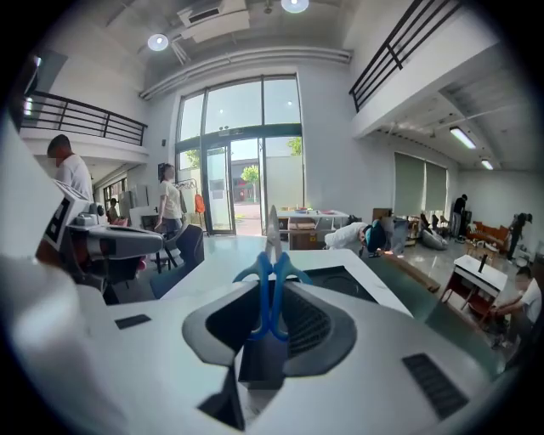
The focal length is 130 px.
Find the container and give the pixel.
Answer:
(337, 279)

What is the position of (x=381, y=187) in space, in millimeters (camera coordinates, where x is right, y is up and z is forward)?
(2653, 783, 2613)

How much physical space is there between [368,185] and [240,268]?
3347 millimetres

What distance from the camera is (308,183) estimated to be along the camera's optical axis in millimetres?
2779

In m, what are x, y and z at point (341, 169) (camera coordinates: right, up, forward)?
(1.517, 1.121, 2.627)

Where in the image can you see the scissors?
(271, 285)

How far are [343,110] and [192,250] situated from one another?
388.4 cm

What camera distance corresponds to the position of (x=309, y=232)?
84.12 inches

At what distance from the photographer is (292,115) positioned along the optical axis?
103.64 inches

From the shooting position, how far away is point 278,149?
289.4 cm

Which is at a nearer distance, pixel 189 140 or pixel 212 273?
pixel 212 273

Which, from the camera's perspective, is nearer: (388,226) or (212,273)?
(212,273)

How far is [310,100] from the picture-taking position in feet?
7.611

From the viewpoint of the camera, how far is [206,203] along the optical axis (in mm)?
3225

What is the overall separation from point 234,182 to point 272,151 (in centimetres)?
122.5

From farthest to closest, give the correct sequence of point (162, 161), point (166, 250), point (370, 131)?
point (162, 161) → point (370, 131) → point (166, 250)

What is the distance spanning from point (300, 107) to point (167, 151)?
368.6 cm

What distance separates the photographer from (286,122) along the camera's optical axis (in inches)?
105.91

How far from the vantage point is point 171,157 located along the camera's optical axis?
9.330 ft
